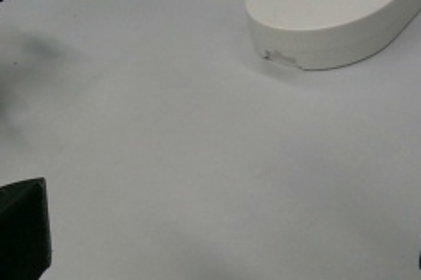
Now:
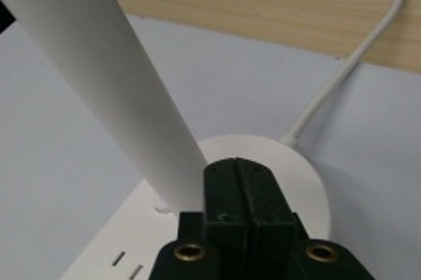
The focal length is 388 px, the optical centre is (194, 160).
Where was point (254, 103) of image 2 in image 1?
out of view
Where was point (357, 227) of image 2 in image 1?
out of view
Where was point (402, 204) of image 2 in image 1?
out of view
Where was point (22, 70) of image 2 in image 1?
out of view
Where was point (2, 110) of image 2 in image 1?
out of view
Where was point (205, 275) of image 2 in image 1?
on the gripper
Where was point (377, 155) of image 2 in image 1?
out of view
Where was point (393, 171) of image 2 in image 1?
out of view
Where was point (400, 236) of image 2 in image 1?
out of view
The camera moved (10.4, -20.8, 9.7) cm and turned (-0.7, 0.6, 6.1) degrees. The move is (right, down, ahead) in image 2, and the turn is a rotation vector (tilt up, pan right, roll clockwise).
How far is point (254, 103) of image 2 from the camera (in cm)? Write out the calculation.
Match in image 1: out of view, so can't triangulate
Depth by eye ≈ 24.3 cm
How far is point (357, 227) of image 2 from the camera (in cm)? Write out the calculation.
Match in image 1: out of view, so can't triangulate
Depth by eye ≈ 17.5 cm
